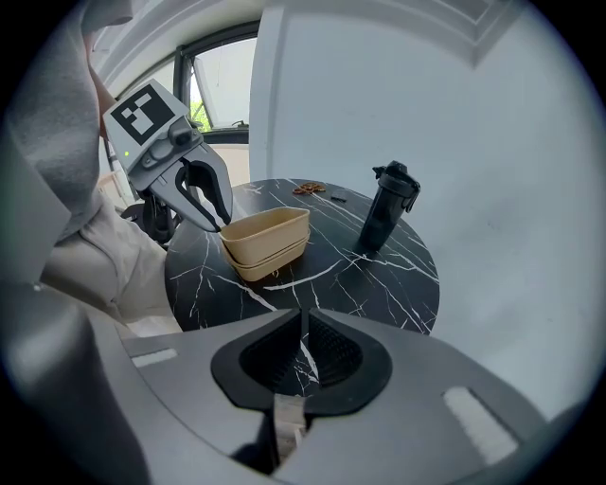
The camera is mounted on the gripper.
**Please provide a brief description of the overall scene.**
A wide-angle view shows a dark, white-veined table standing beside a pale wall and near an open window. Beige containers, a dark bottle and a few small items rest on the table. A second gripper bearing a black-and-white marker reaches in from the left, where part of a person is also visible.

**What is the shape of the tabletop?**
Round

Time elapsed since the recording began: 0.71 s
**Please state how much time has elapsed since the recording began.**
0.71 s

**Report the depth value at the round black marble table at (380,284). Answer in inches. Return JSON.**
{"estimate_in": 11.1}

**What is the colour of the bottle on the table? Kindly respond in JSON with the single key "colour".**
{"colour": "black"}

